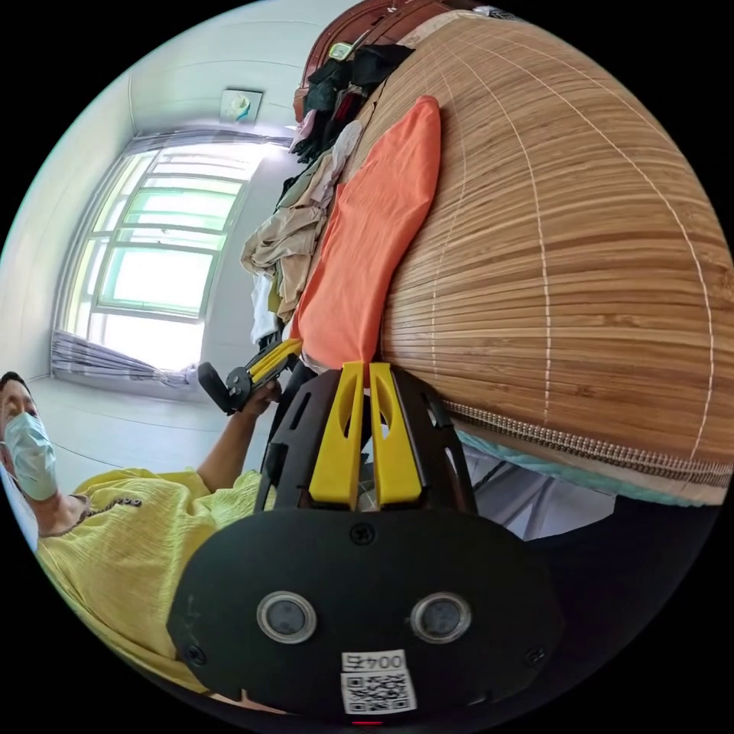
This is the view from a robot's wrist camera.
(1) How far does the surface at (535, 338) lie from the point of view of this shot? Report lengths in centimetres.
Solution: It's 6.3 centimetres away.
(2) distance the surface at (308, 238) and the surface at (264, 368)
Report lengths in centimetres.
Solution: Somewhere around 45.2 centimetres.
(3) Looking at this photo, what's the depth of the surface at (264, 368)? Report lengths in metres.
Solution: Somewhere near 0.369 metres.
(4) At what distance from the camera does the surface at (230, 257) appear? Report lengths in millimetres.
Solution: Roughly 1463 millimetres from the viewpoint.
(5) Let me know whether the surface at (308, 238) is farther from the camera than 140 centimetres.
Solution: no
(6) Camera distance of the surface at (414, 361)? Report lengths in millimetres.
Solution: 124 millimetres, roughly.
